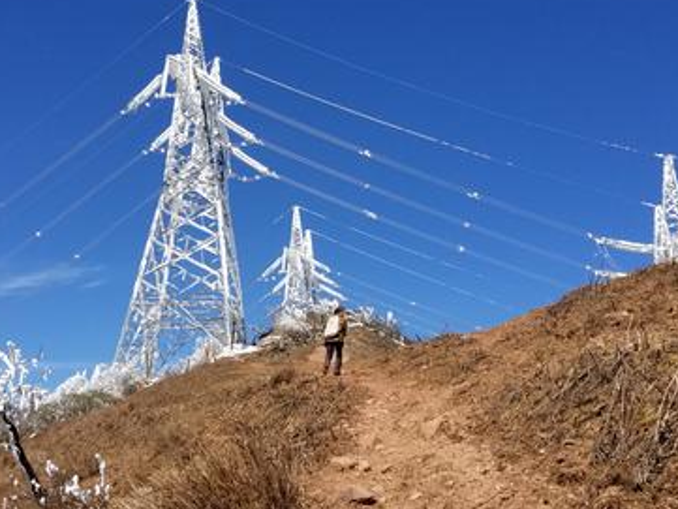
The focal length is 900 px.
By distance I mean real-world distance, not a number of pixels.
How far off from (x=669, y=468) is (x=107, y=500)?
6.04 meters

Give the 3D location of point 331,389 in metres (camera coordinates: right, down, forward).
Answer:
(-0.13, 2.17, 14.55)

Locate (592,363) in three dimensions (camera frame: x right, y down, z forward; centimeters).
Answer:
(271, 117, 992)

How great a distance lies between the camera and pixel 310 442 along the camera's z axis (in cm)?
1133

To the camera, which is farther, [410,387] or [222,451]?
[410,387]

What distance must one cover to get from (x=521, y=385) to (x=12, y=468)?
49.3ft

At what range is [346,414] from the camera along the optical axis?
41.9 ft

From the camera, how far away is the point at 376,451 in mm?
10917

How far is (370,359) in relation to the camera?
1999cm

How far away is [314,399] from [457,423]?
3220mm

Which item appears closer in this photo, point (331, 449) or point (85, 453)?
point (331, 449)

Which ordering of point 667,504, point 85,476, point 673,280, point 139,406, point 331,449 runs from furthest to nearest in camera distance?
point 139,406
point 85,476
point 673,280
point 331,449
point 667,504

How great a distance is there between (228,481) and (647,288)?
8727 millimetres

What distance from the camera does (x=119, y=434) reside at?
19.7 metres

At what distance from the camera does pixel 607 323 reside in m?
13.1

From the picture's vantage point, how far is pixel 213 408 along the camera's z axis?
16989 millimetres

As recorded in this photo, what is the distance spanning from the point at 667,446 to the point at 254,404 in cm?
842

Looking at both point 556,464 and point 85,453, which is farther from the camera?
point 85,453

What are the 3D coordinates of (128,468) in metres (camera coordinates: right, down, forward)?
(-3.39, 3.45, 14.38)

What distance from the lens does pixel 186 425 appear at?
16043 millimetres

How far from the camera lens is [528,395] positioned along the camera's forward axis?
10549mm

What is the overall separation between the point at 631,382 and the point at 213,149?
26.2m

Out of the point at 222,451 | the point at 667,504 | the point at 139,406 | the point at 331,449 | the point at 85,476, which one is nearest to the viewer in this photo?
the point at 667,504
